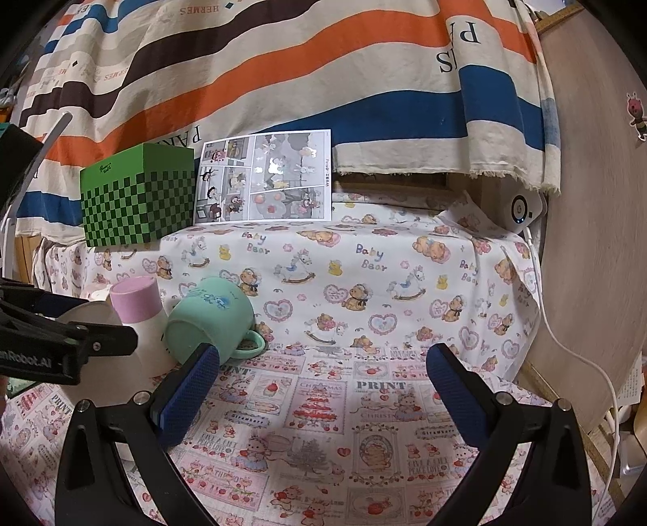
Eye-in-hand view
**Question:** How far from the camera would you say the surface at 280,225 is? A rough figure will do.
**Answer:** 33 centimeters

**Question:** Can you tell how far the surface at 154,131 is from the camera? A rough figure will do.
**Answer:** 32 centimeters

**Question:** How far into the scene is the surface at 256,306, counting from the camera? A rough figure will do.
**Answer:** 31 centimeters

**Question:** Camera distance of the surface at 310,332? A rough figure will do.
**Answer:** 32 centimeters

